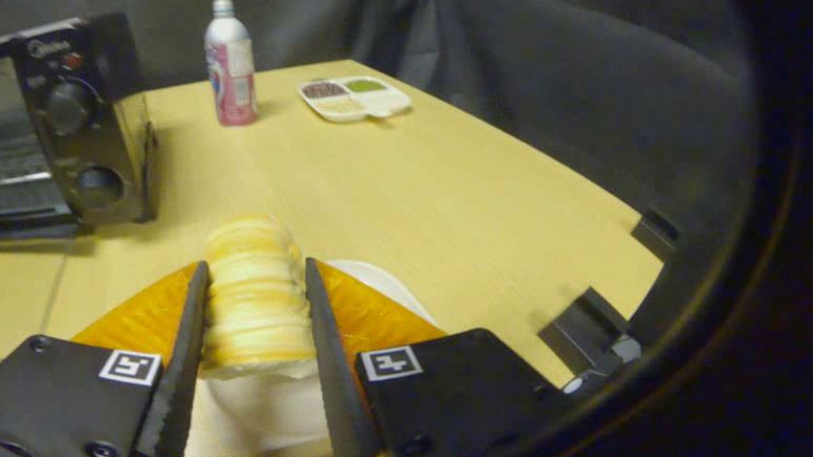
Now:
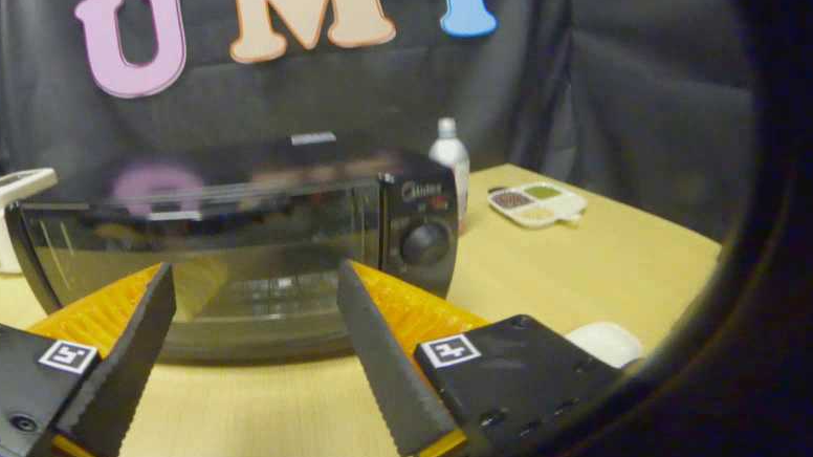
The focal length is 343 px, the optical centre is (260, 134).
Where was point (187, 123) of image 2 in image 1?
[17, 32]
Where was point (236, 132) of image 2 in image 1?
hidden
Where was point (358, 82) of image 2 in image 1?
out of view
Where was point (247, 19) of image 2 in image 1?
out of view
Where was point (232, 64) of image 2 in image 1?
out of view
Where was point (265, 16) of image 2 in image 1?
out of view
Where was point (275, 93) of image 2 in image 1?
out of view
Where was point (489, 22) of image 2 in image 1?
out of view
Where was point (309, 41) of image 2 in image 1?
out of view
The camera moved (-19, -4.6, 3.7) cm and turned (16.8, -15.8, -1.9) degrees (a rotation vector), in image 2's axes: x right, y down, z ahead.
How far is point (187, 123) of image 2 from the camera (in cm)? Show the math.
Match in image 1: (17, 32)
Lens distortion: too large to triangulate
Estimated depth ~ 73.3 cm
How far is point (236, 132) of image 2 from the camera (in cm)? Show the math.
Match in image 1: hidden, so can't triangulate
Estimated depth ~ 73.0 cm
